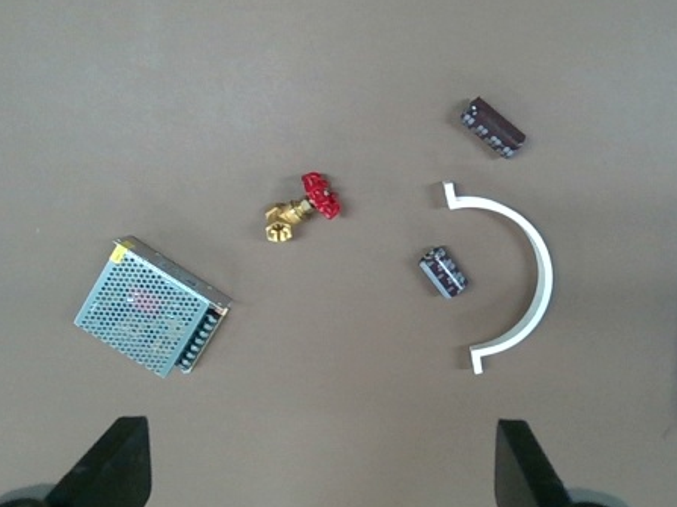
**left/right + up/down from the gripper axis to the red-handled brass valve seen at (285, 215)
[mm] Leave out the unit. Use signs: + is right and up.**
(-63, 40)

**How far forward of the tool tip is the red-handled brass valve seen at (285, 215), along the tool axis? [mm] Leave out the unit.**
417

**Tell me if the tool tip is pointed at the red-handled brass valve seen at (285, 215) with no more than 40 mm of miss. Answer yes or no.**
no

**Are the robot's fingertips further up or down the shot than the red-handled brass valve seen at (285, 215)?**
down

